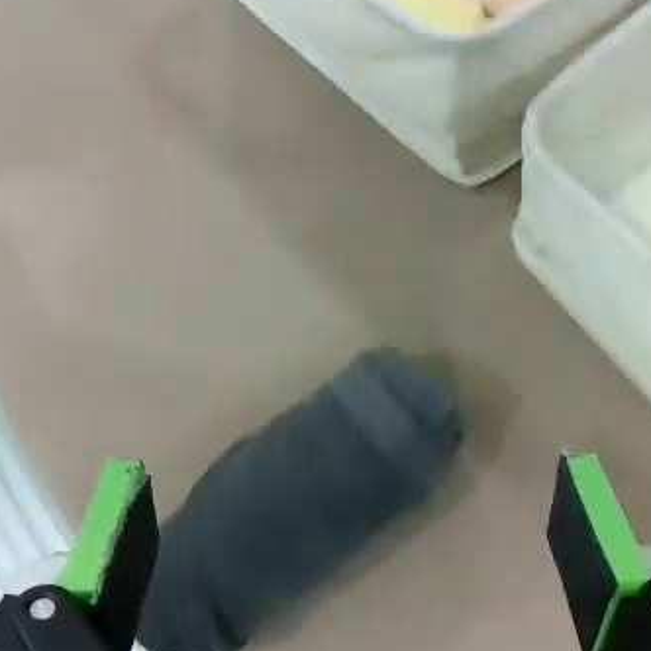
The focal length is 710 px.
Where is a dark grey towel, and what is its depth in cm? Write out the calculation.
Position in the image: (306, 489)
Edges: (238, 444), (337, 566)
Apparent size = sqrt((337 - 238)^2 + (566 - 444)^2) = 157 px
Physical size ≈ 7.6 cm
Depth = focal length * physical size / apparent size = 710 * 7.6 / 157 = 34.4 cm
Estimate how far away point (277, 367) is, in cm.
41.6
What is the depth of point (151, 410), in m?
0.423
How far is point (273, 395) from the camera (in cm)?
41.2
